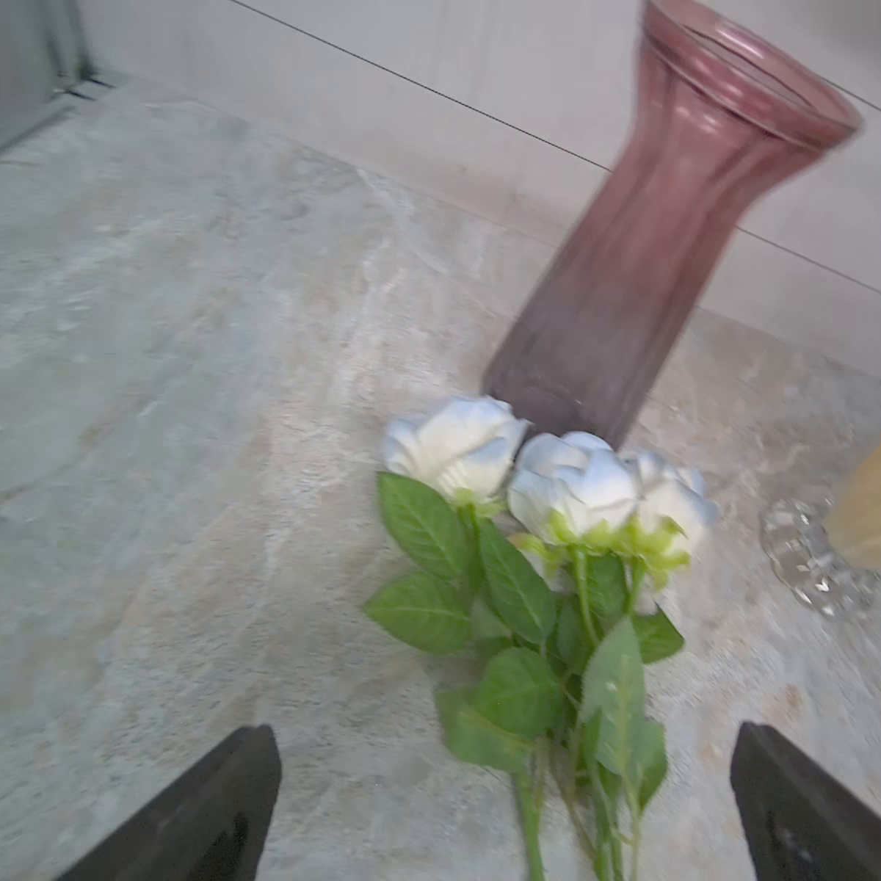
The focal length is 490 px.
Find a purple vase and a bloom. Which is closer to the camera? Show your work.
Purple vase: pixel (740, 117), depth ~ 18.6 cm
Bloom: pixel (451, 448), depth ~ 24.3 cm
Comparison: 18.6 < 24.3
Closer: purple vase
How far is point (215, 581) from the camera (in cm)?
22.2
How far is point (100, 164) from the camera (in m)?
0.346
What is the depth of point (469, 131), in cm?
44.7
